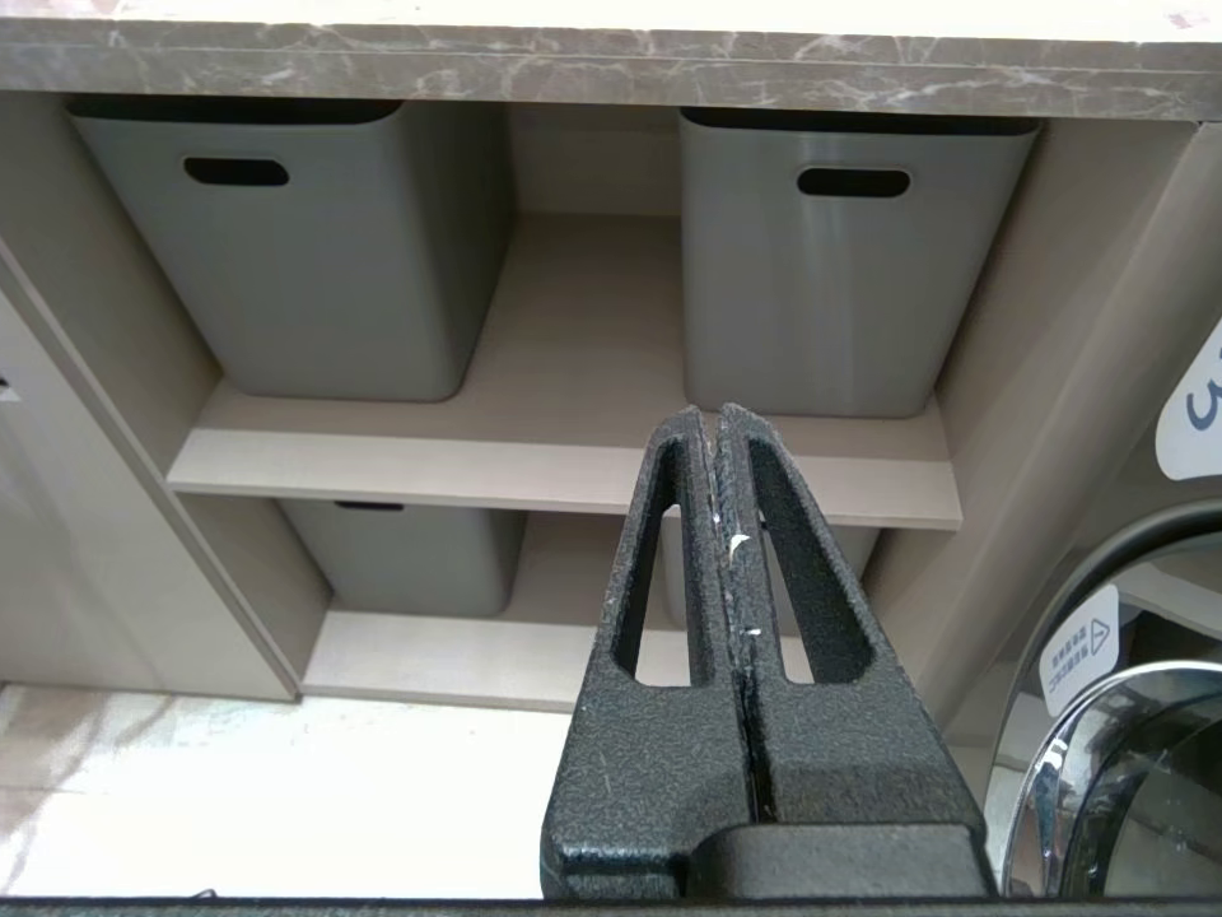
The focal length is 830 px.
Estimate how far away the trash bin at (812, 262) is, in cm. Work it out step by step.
Actual size: about 22.9 cm
Edge pixels: (684, 258), (980, 268)
Apparent size = sqrt((980 - 684)^2 + (268 - 258)^2) = 296 px
Depth = focal length * actual size / apparent size = 830 * 22.9 / 296 = 64.2 cm
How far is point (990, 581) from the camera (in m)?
0.686
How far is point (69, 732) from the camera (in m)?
1.027
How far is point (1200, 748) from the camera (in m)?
0.454
